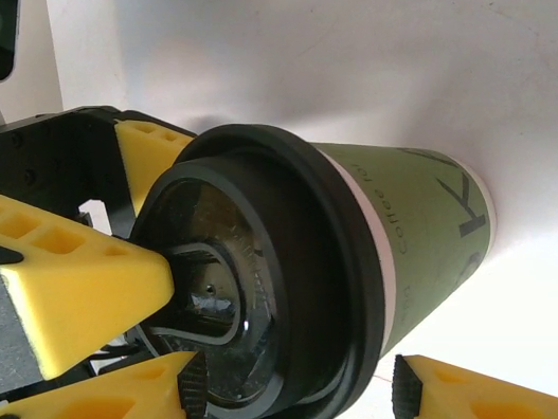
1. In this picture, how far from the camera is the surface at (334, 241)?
94 mm
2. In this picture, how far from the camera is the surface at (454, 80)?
177 mm
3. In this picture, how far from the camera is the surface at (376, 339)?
94 mm
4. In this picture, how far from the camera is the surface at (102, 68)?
457 mm
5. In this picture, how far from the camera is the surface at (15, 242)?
103 mm
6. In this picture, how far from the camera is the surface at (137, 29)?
383 mm
